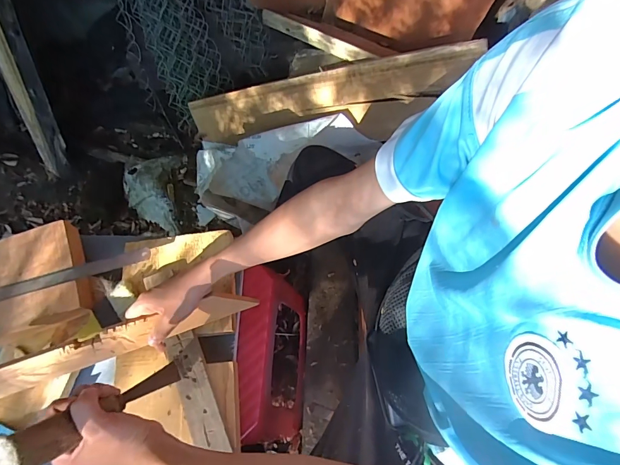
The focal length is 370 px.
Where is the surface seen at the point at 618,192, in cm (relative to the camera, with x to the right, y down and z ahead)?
(14.9, -1.9, 17.6)

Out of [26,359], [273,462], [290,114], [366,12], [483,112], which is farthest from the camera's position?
[366,12]

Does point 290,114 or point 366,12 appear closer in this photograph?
point 290,114

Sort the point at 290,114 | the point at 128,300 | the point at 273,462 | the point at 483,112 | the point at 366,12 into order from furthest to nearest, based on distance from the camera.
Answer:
the point at 366,12
the point at 290,114
the point at 128,300
the point at 273,462
the point at 483,112

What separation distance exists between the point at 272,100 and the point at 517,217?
84.1 centimetres

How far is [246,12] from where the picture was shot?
1.110 m

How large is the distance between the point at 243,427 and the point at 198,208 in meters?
0.691

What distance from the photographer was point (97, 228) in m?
1.106

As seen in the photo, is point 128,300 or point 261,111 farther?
point 261,111

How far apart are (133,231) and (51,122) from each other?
0.380 m

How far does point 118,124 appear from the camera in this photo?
127.8 centimetres

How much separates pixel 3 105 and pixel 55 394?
1178mm

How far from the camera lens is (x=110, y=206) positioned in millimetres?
1122

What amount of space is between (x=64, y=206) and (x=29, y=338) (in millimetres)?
756

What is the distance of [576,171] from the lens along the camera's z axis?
0.659ft

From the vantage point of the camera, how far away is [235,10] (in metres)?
1.108

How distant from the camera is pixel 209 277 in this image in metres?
0.449

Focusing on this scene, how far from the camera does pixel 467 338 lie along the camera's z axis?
12.00 inches

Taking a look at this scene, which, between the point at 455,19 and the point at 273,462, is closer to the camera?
the point at 273,462

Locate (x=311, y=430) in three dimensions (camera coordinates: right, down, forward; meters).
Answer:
(0.002, 0.412, 0.762)

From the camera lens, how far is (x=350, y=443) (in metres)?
0.452

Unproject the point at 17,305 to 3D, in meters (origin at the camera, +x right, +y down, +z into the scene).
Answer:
(-0.410, 0.102, 0.514)
